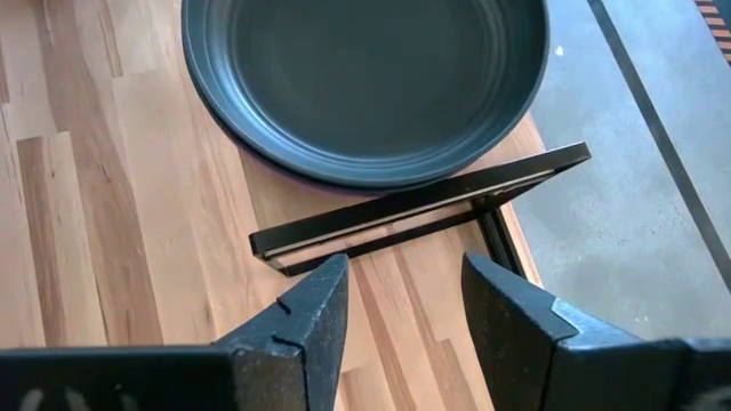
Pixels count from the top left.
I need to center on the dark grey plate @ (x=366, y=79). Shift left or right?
Left.
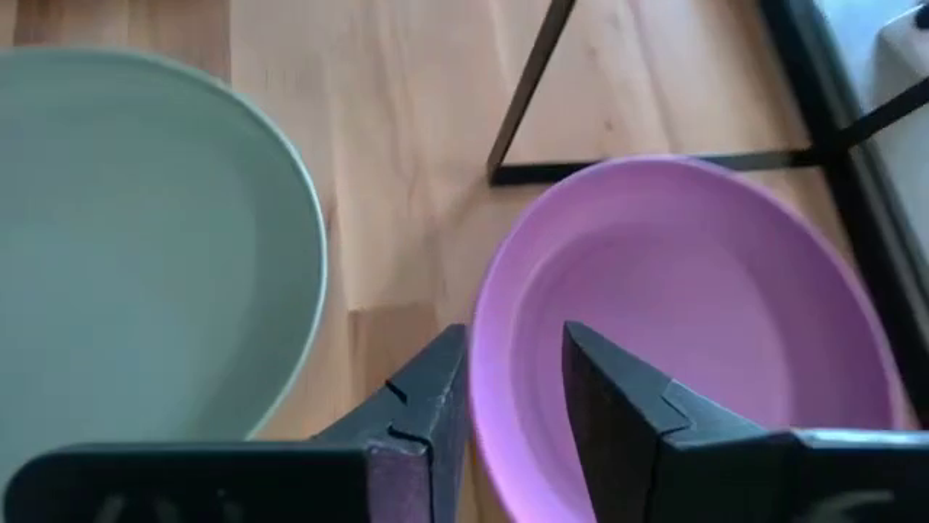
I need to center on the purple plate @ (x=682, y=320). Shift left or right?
Right.
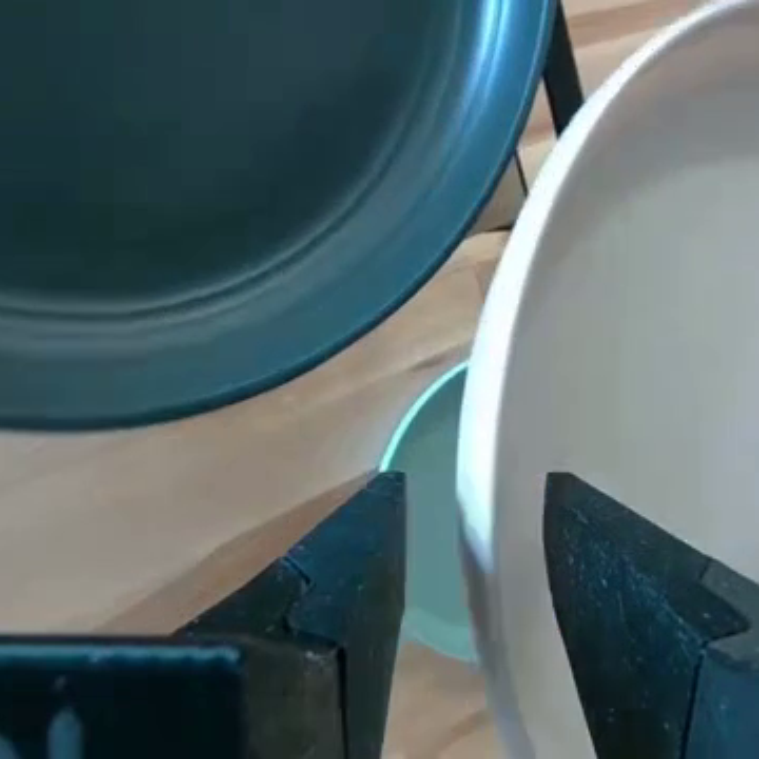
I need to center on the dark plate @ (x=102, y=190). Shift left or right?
Left.
